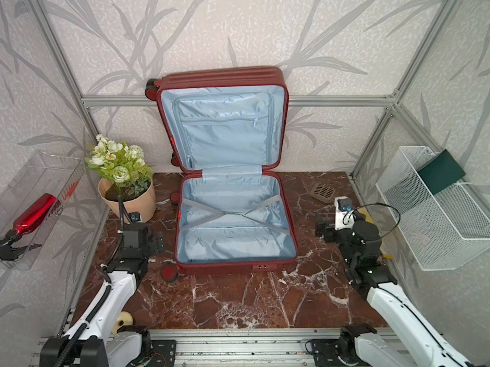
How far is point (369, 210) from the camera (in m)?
1.156
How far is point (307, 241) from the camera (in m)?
0.998
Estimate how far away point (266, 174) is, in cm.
107.3
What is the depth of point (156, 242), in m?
0.791
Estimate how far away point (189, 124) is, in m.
0.905
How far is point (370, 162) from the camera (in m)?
1.164
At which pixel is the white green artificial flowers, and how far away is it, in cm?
(134, 174), 98.0 cm
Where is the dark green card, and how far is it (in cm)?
(439, 173), 74.4 cm
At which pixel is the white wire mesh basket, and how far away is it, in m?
(439, 219), 0.646 m
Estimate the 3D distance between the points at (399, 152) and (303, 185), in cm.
44.5
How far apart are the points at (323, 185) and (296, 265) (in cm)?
43.3
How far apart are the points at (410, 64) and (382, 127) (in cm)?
23.8
